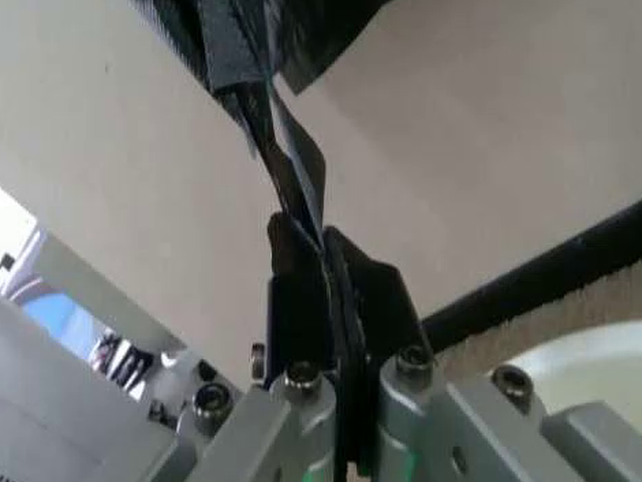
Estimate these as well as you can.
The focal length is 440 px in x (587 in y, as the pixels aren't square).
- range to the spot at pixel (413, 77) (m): 0.421
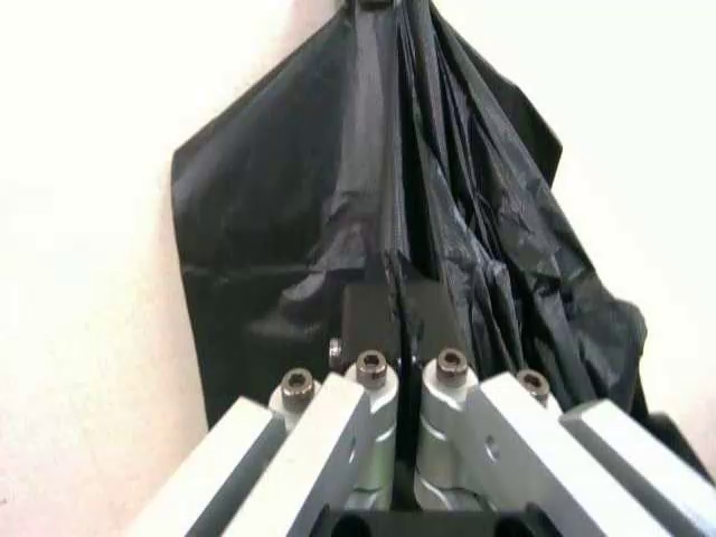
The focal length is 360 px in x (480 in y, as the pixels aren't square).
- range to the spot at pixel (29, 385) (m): 0.239
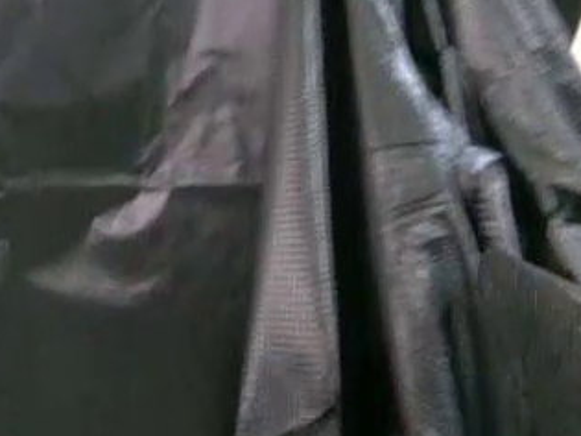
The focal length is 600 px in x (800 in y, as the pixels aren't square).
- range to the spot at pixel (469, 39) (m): 0.188
